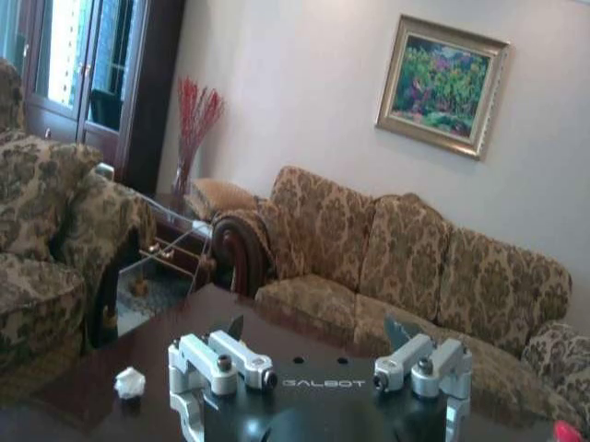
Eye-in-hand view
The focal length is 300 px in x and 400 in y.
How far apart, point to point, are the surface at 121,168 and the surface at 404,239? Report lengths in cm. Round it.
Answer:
216 cm
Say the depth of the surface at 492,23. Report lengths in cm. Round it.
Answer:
218 cm
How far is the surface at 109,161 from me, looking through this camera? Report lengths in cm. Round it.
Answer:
230 cm
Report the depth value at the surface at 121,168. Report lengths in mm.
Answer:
2306 mm
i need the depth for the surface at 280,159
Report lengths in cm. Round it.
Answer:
249 cm
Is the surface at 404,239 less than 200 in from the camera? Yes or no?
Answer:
yes
